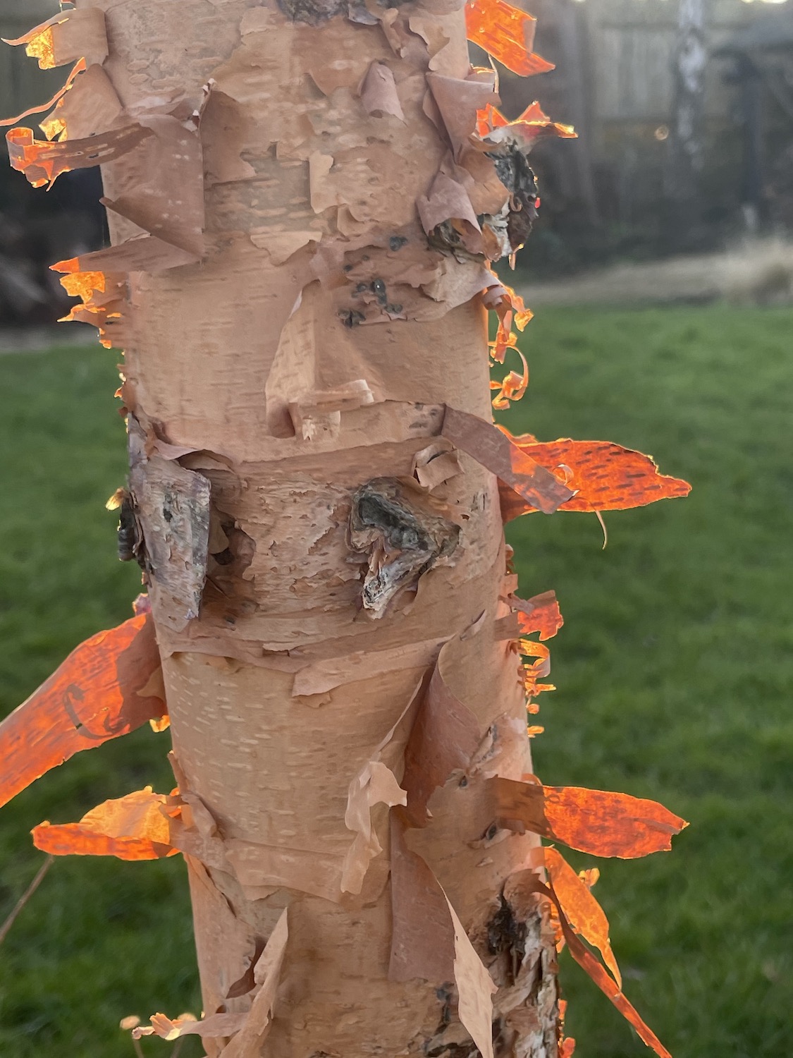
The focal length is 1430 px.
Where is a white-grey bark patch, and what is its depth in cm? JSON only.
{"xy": [170, 527], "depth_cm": 48.0}
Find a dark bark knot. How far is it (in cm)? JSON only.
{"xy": [397, 539], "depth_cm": 47.5}
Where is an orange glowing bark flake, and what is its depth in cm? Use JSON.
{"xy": [584, 818], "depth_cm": 55.0}
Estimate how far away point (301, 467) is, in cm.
47.5
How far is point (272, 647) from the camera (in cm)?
49.2
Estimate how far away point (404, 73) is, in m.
0.465
